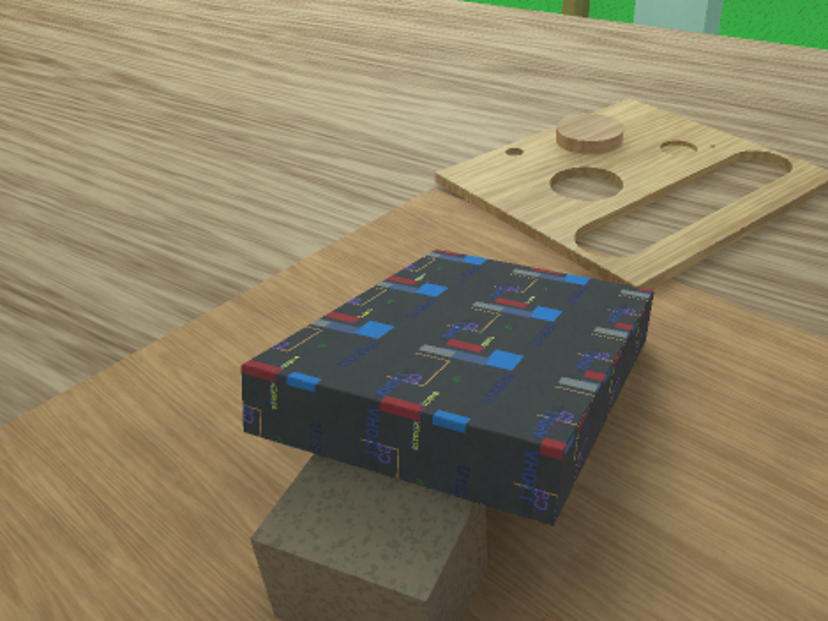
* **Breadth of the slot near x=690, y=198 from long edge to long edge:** 4.6 cm
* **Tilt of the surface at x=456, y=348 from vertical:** 73°
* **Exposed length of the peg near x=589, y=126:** 1.1 cm
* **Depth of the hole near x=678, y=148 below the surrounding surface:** 0.4 cm
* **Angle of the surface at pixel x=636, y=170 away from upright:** 90°
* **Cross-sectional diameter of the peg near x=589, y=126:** 5.4 cm
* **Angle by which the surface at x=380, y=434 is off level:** 73°
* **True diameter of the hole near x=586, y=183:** 5.4 cm
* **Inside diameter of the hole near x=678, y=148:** 2.9 cm
